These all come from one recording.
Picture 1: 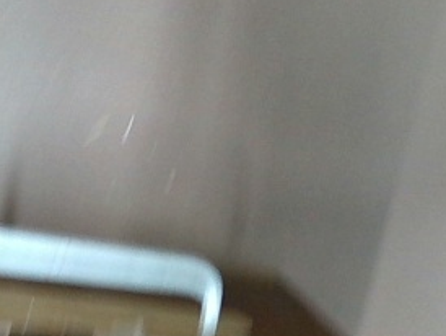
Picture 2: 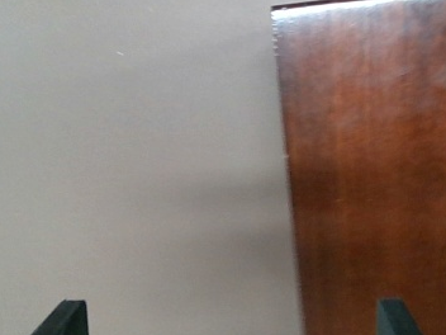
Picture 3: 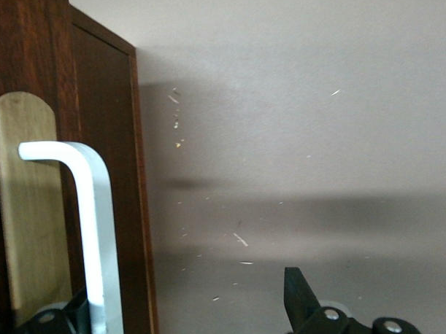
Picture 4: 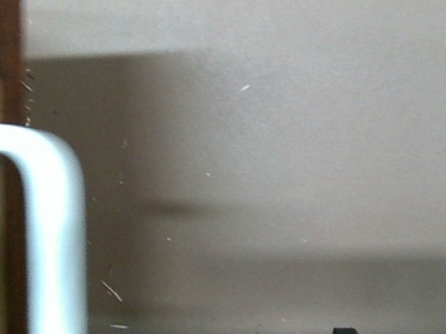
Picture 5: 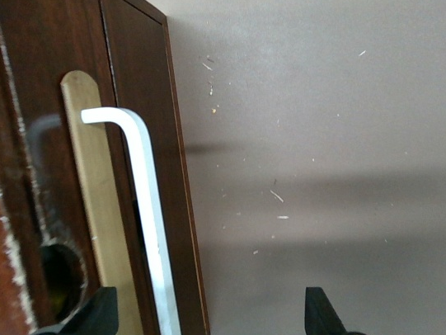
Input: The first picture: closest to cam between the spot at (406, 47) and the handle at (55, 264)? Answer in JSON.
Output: {"answer": "handle at (55, 264)"}
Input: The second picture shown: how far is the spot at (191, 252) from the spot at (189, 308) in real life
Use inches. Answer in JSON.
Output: {"answer_in": 3.0}
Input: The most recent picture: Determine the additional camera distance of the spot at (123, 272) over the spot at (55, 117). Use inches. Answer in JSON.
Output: {"answer_in": 1.5}
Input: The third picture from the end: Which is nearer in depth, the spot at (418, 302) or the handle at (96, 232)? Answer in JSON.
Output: {"answer": "handle at (96, 232)"}
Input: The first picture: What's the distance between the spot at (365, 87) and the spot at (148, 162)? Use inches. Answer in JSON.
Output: {"answer_in": 6.8}
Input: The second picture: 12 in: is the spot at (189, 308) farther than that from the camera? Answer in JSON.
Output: {"answer": true}
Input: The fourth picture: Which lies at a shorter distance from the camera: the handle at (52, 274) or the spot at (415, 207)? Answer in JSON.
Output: {"answer": "handle at (52, 274)"}
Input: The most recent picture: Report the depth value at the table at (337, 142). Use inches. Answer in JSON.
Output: {"answer_in": 11.6}
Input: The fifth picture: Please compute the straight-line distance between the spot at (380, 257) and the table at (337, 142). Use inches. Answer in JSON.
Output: {"answer_in": 4.8}
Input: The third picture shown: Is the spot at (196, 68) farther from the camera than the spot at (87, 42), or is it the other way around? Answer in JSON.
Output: {"answer": "spot at (196, 68)"}
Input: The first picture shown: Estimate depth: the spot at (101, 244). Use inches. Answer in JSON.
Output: {"answer_in": 18.5}
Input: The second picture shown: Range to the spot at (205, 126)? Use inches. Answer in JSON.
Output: {"answer_in": 23.4}
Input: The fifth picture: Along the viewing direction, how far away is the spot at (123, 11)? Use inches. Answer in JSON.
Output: {"answer_in": 9.3}
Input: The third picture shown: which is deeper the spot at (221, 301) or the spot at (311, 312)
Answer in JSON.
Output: {"answer": "spot at (221, 301)"}
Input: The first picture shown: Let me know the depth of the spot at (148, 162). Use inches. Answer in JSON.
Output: {"answer_in": 18.5}
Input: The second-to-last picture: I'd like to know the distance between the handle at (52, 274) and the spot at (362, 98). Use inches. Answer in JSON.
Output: {"answer_in": 7.8}
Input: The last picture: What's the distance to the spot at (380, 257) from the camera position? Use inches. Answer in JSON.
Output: {"answer_in": 11.9}
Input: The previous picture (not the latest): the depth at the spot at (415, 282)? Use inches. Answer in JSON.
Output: {"answer_in": 10.1}
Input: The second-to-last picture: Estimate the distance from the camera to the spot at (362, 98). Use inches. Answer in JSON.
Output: {"answer_in": 10.2}
